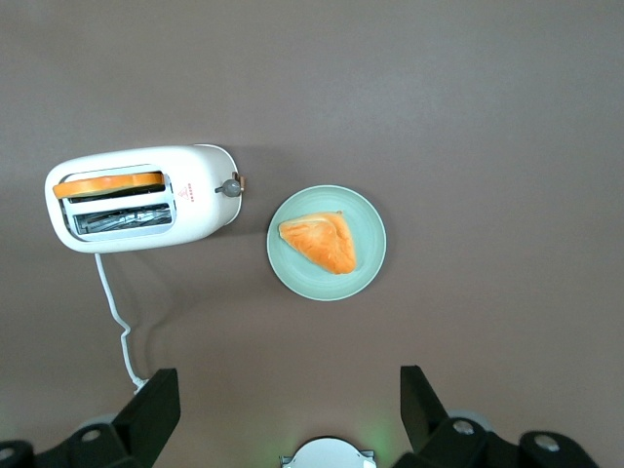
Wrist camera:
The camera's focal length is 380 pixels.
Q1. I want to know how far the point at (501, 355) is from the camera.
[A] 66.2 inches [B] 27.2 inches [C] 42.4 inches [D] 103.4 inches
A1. B

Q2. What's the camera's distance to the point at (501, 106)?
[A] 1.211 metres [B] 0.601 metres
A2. B

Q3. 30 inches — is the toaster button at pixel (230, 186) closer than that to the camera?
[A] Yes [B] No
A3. A

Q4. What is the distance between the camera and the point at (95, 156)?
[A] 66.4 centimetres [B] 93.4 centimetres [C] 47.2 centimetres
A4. C

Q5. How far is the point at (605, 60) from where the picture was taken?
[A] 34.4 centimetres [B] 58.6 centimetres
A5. B

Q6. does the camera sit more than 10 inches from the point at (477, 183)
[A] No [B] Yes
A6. B

